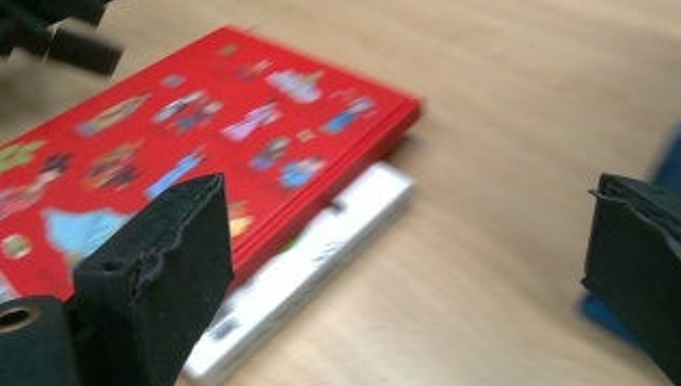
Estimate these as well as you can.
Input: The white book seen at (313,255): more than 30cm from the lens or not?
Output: nope
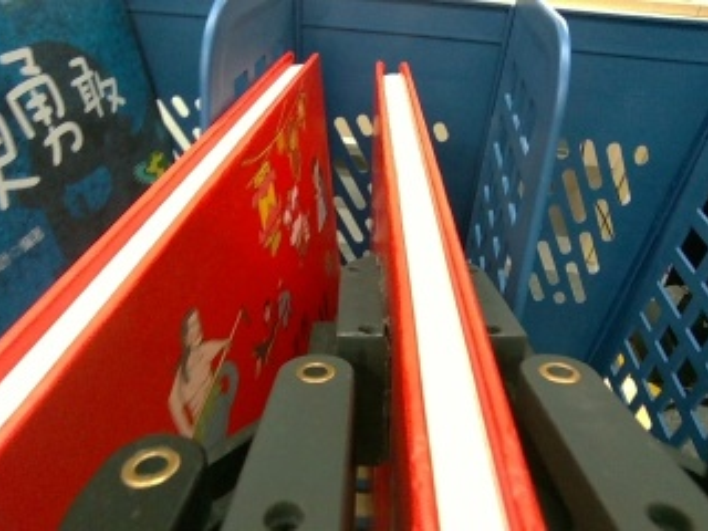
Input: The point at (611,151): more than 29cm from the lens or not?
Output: nope
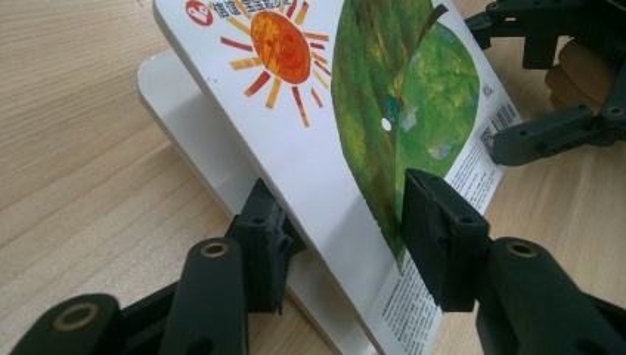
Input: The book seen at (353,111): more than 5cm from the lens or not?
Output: yep
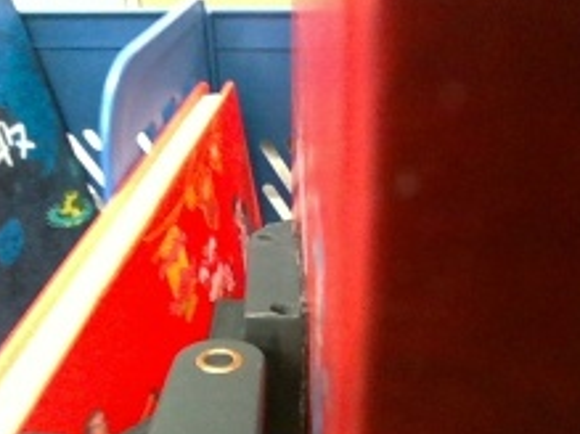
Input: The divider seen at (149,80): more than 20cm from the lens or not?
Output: nope
